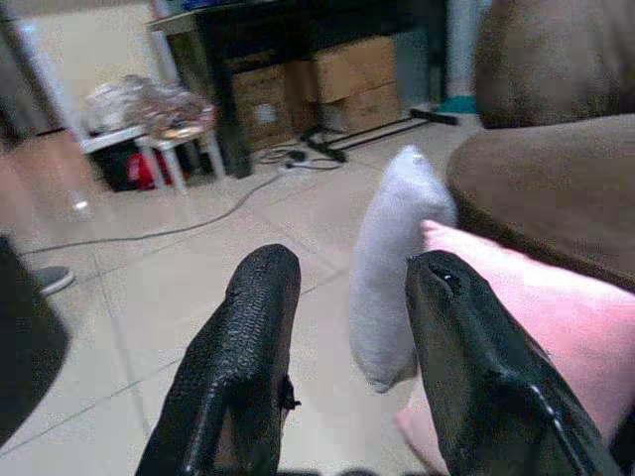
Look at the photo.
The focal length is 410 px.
[request] How far apart are the pillows @ <391, 259> and the spot at <579, 313> in real space, point to point, in centimeters? Digits only.
[reply] 30.3
[request] What is the distance between the camera and the pillows @ <391, 259>, in centimeters? Digits only.
[reply] 65.8
[request] How far from the spot at <55, 420> is the spot at <424, 215>, in centimeters? Digits only.
[reply] 86.7
[request] How far back from the lens is the spot at <579, 313>, in centimeters? Digits only.
[reply] 39.1
[request] Say the depth of the spot at <13, 421>. Give it in centimeters. Digits only.
[reply] 83.5
[request] Give me the range from the camera to the spot at <476, 99>. Give it in centimeters. Digits only.
[reply] 79.2
[request] How much distance separates the camera from the spot at <364, 339>, in centimeters? Digits only.
[reply] 76.3
